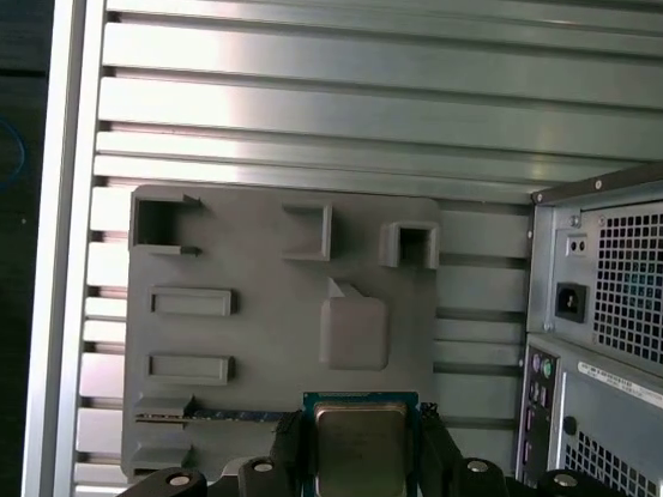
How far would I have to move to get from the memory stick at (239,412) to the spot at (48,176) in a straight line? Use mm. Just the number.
217
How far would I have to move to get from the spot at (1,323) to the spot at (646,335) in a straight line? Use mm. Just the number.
1356
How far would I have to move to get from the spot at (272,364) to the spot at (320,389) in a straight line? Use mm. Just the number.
39
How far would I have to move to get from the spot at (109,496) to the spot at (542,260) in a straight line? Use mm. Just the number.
355
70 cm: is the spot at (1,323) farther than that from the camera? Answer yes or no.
Yes.
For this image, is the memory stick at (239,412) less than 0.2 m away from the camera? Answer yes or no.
No.
